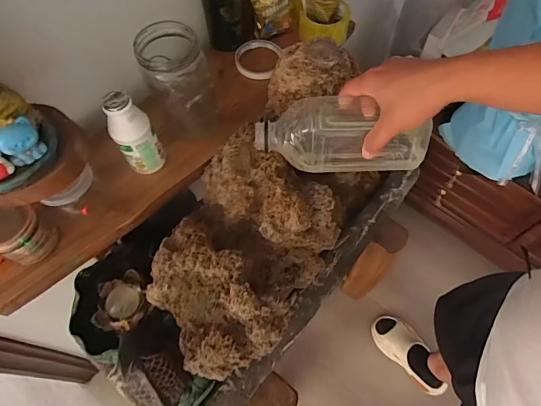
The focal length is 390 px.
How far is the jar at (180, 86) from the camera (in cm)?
56.4
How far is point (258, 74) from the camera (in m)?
0.693
